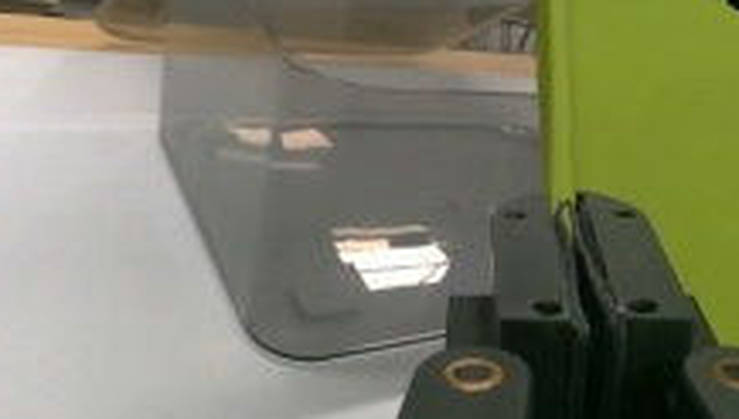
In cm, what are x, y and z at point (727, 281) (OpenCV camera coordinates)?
(7.1, 1.4, 13.8)

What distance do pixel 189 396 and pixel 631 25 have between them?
6.39 inches

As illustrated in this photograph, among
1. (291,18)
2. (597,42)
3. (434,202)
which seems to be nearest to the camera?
(597,42)

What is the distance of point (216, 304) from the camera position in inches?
10.20

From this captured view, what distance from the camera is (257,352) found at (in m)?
0.244

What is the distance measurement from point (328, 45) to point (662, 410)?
0.331m

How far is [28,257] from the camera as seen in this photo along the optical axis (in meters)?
0.261

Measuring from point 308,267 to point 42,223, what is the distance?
0.112m

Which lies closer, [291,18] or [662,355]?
[662,355]

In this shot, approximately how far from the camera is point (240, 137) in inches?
9.34

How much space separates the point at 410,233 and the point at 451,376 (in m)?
0.158

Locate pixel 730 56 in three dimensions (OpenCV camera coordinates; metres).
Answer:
(0.094, -0.040, 0.181)

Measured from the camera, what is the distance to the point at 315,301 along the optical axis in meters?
0.229

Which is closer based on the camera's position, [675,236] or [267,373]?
[675,236]

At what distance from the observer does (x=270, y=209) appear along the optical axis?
0.216 m

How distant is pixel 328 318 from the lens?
23.6cm

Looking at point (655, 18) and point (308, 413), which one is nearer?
point (655, 18)

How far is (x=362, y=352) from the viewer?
0.826 ft

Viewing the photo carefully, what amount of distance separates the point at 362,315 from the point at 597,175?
10.6cm

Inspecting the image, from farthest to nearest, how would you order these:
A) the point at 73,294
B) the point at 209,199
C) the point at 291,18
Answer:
the point at 291,18, the point at 209,199, the point at 73,294

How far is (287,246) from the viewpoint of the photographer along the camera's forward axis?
219 millimetres

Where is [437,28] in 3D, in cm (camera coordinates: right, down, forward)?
(3.7, -9.7, 39.7)

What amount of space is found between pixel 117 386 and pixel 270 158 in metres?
0.078
